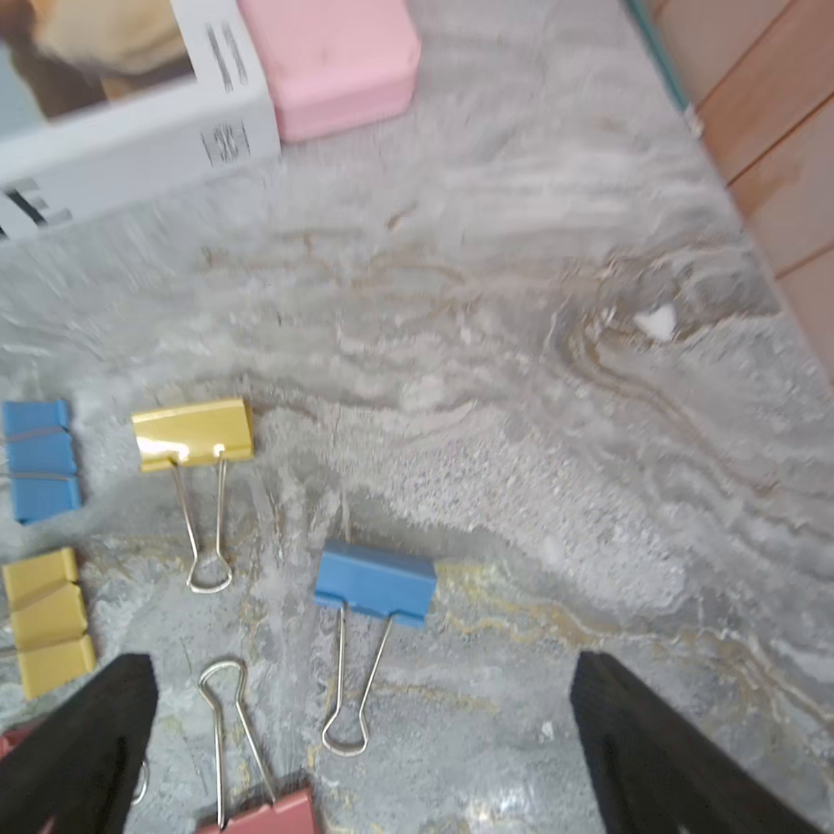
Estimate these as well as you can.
**Question:** Which sits closer to the frame's left border: the yellow binder clip @ 201,432 or the blue clip @ 39,444?
**Answer:** the blue clip

**Question:** Of the yellow binder clip @ 201,432 or the blue clip @ 39,444, which one would someone be wrong to call the one on the right in this photo?
**Answer:** the blue clip

